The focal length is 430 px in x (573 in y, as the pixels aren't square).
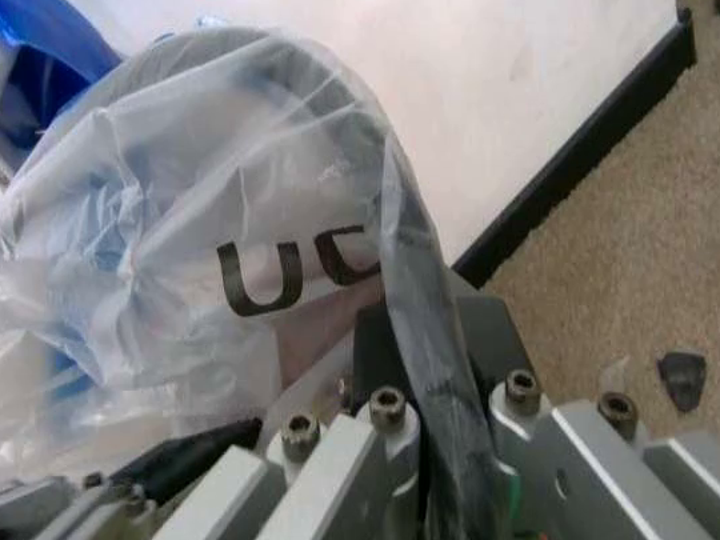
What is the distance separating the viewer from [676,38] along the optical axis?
18.98 inches

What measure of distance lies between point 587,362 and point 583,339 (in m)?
0.020

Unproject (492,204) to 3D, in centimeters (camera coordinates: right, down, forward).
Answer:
(15.7, -5.8, 50.9)

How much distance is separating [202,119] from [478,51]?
0.357 metres

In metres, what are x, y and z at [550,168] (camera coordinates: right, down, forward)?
(0.225, -0.090, 0.506)

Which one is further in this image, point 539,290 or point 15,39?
point 539,290

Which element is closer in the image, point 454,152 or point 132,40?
point 132,40

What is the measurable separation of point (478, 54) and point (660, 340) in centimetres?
27.3

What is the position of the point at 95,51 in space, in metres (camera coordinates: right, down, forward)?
(-0.167, -0.103, 0.278)

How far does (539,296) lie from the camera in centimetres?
49.6

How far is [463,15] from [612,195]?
0.243 m

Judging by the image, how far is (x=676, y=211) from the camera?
17.38 inches

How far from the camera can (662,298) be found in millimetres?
416

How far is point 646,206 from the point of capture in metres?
0.464

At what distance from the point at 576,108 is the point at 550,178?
0.063 meters

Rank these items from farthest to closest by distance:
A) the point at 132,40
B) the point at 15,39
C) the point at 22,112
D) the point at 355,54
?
the point at 355,54
the point at 132,40
the point at 22,112
the point at 15,39

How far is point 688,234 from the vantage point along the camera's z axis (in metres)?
0.425

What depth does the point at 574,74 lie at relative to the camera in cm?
46.8

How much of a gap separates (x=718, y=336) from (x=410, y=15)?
35.2 cm

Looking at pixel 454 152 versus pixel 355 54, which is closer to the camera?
pixel 355 54

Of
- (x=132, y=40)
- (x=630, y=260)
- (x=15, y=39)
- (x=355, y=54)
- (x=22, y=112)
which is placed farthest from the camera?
(x=630, y=260)

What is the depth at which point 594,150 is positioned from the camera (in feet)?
1.670

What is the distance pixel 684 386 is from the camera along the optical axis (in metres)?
0.374
